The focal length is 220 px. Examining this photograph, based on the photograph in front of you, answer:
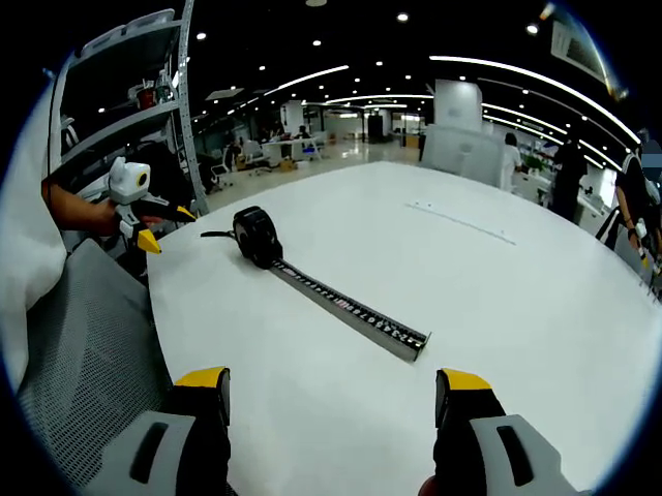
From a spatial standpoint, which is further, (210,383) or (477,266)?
(477,266)

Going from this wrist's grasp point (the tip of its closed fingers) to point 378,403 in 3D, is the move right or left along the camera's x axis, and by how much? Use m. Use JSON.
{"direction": "right", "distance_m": 0.033}

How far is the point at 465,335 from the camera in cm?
19.6

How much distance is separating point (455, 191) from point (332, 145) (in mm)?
5428

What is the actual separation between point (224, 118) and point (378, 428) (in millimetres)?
6344

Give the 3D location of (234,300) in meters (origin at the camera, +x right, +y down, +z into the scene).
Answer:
(-0.129, 0.050, 0.263)

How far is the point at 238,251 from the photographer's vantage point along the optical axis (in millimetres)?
372

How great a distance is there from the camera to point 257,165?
4.598m

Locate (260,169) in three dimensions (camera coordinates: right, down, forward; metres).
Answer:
(-1.682, -2.111, 4.524)

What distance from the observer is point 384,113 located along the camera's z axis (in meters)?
4.959

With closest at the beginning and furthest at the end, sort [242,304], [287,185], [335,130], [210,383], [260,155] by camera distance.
[210,383], [242,304], [287,185], [260,155], [335,130]

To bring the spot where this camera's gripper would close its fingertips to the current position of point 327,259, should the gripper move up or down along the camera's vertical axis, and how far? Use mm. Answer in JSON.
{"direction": "up", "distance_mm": 65}

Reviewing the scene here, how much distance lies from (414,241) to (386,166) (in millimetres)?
605

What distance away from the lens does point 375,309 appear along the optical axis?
9.42 inches

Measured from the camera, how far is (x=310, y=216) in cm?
45.7

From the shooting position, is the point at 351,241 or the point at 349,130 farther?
the point at 349,130

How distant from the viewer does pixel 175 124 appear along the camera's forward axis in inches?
37.80

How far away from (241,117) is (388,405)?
637.9cm

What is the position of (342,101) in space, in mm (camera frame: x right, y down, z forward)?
(262, -4489, 4949)

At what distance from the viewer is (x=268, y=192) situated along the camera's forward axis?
26.43 inches

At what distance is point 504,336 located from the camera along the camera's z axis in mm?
183

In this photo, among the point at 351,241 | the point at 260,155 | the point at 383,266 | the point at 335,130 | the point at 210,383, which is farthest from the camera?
the point at 335,130

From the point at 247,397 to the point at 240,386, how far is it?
0.014 meters

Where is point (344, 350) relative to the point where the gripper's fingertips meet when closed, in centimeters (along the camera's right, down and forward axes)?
(0.7, 2.4, 7.4)

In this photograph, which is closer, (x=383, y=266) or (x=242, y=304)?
(x=242, y=304)

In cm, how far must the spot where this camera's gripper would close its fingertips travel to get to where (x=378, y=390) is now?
7.0

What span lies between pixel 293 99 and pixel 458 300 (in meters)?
6.479
